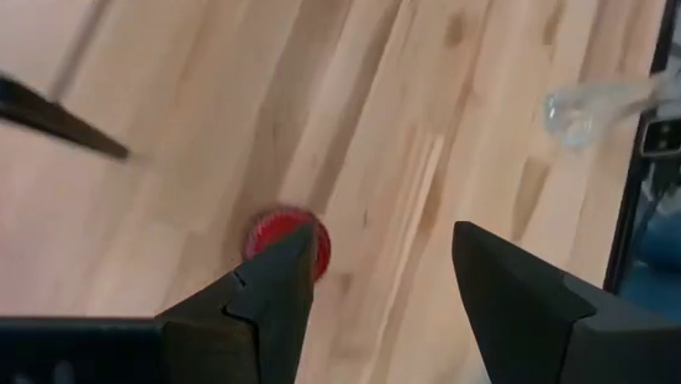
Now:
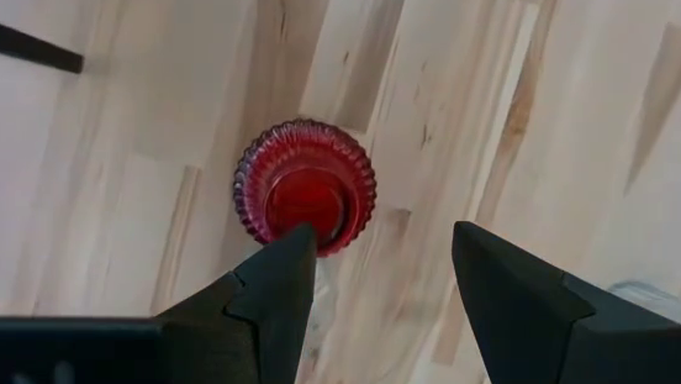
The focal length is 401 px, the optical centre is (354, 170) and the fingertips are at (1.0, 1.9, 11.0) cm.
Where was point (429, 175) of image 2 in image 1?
[367, 250]
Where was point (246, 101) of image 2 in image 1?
[242, 187]
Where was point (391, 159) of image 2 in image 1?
[341, 236]
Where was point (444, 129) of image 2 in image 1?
[379, 217]
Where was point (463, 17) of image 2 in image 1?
[394, 142]
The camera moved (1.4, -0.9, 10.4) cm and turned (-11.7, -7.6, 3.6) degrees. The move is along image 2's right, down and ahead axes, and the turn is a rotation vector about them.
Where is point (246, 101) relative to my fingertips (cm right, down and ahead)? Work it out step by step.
In image 1: (242, 187)
Lens distortion: small
With the camera's turn undone = (242, 187) rotated by (11.7, 7.6, -3.6) degrees = (296, 110)
Disparity in x = 296 − 246 = 50 px
Pixels from centre = 296 − 354 = -58 px
Depth = (focal length × move right − pixels from centre × move ahead) ÷ disparity = (401 × 1.4 − (-58) × 10.4) ÷ 50 = (561.4 − (-603.2)) ÷ 50 = 1164.6 ÷ 50 = 23.3 cm
Right of the camera = (x − centre x) × depth ÷ focal length = (246 − 354) × 23.3 ÷ 401 = -6.3 cm
Down from the camera = (y − centre y) × depth ÷ focal length = (101 − 170) × 23.3 ÷ 401 = -4.0 cm
Offset = (right, down, depth) − fingertips = (-6.3, -4.0, 23.3) − (1.0, 1.9, 11.0) = (-7.3, -5.9, 12.3) cm
Between the fingers? no
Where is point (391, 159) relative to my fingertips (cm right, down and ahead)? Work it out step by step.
In image 1: (341, 236)
Lens distortion: small
With the camera's turn undone = (341, 236) rotated by (11.7, 7.6, -3.6) degrees = (396, 153)
Disparity in y = 153 − 159 = -6 px, too small to triangulate
Depth ≈ 25.4 cm
Right of the camera = (x − centre x) × depth ÷ focal length = (391 − 354) × 25.4 ÷ 401 = 2.3 cm
Down from the camera = (y − centre y) × depth ÷ focal length = (159 − 170) × 25.4 ÷ 401 = -0.7 cm
Offset = (right, down, depth) − fingertips = (2.3, -0.7, 25.4) − (1.0, 1.9, 11.0) = (1.3, -2.6, 14.4) cm
Between the fingers? no
